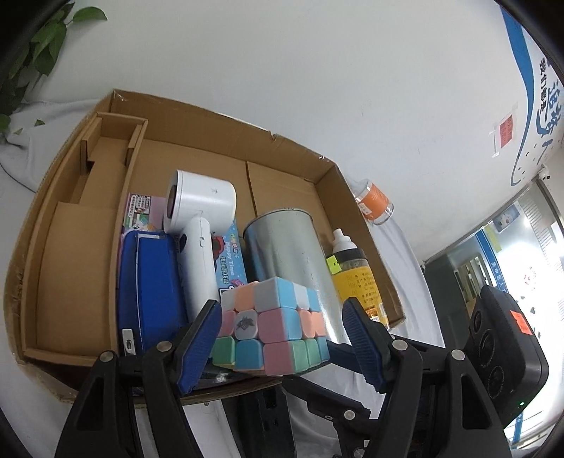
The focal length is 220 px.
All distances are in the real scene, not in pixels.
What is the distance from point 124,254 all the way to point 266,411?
19.5cm

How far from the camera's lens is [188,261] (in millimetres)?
158

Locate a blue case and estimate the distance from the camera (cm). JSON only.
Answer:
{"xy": [148, 289], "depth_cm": 12.0}

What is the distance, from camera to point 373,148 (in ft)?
1.905

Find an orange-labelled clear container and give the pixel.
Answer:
(374, 200)

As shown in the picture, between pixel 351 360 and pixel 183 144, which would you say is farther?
pixel 183 144

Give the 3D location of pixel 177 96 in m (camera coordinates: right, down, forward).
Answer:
(-0.202, -0.287, 0.315)

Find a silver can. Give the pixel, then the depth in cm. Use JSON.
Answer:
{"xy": [289, 257], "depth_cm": 21.6}

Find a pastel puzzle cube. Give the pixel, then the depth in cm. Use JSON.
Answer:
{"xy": [273, 326], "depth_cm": 12.2}

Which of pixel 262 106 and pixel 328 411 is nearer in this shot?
pixel 328 411

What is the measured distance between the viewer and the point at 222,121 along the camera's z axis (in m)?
0.302

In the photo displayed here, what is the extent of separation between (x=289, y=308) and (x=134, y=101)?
33.6 centimetres

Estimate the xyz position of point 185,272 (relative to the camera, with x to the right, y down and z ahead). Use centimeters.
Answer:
(-7.5, 2.2, 15.6)

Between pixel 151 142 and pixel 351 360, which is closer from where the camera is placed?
pixel 351 360

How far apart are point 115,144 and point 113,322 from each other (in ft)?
0.736

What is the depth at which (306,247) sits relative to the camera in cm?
22.5

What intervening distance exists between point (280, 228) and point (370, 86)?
45.0cm

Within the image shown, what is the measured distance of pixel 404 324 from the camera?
17.06 inches

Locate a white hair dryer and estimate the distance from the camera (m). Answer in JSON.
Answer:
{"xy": [197, 225], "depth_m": 0.169}

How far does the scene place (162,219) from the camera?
7.82 inches

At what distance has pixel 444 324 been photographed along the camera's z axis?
201.0cm

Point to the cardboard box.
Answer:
(85,225)

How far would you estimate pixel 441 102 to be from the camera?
429mm
